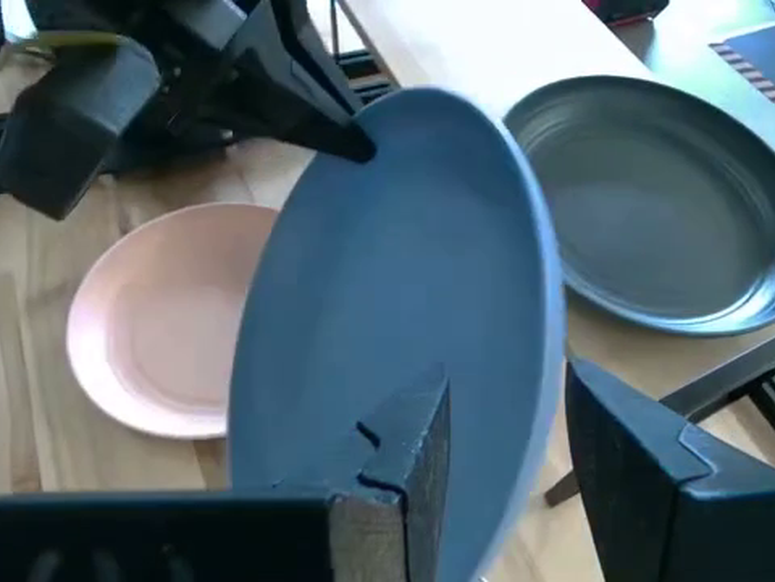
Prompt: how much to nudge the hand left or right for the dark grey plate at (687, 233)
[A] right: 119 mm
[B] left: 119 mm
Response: A

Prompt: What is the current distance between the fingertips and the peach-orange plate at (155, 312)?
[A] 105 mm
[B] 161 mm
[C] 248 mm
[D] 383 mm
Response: D

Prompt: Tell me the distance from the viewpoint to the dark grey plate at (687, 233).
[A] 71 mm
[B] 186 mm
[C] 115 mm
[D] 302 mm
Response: D

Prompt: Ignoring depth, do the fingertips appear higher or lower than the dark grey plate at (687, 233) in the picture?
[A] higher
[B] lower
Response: B

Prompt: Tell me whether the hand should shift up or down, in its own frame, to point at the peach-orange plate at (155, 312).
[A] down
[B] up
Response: A

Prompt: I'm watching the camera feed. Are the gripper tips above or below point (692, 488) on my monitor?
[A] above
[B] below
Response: A

